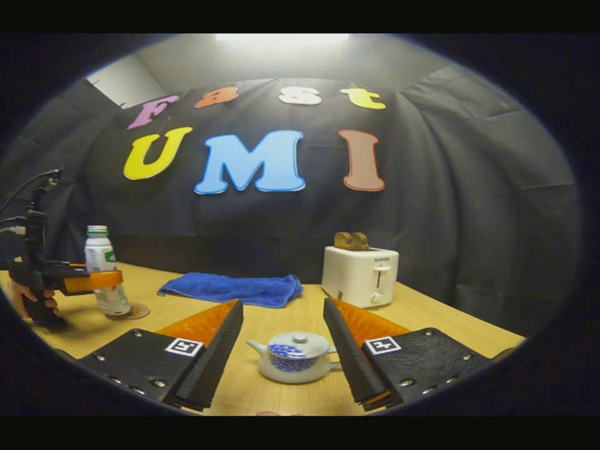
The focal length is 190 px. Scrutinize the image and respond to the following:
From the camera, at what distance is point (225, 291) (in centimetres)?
41.1

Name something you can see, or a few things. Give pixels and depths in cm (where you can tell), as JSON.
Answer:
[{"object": "teapot", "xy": [295, 356]}, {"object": "blue cloth", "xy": [232, 288], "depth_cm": 42.4}, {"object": "white toaster", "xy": [360, 274], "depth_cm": 37.7}, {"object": "water bottle", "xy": [99, 254]}, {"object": "wooden table", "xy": [270, 319], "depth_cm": 31.7}, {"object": "round brown coaster", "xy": [135, 312], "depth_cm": 21.1}]

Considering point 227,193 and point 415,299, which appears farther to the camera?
point 227,193

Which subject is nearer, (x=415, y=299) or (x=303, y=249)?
(x=415, y=299)

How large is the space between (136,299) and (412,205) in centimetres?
89.4

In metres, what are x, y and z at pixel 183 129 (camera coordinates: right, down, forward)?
(-0.472, -0.492, 0.590)

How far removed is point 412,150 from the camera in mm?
593

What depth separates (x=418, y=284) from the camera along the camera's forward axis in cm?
54.8

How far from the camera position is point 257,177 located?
0.596m

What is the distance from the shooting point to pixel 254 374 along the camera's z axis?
142 millimetres

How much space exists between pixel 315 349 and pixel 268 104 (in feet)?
2.818

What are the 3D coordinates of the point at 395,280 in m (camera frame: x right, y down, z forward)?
(0.236, 0.143, 0.390)

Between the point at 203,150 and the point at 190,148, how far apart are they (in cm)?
6.5

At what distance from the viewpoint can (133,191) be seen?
1.879ft

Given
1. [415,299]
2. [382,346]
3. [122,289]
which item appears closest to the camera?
[382,346]

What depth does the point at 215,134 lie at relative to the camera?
59.6 centimetres

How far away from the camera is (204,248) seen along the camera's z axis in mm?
586

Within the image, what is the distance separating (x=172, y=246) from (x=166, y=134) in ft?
1.935
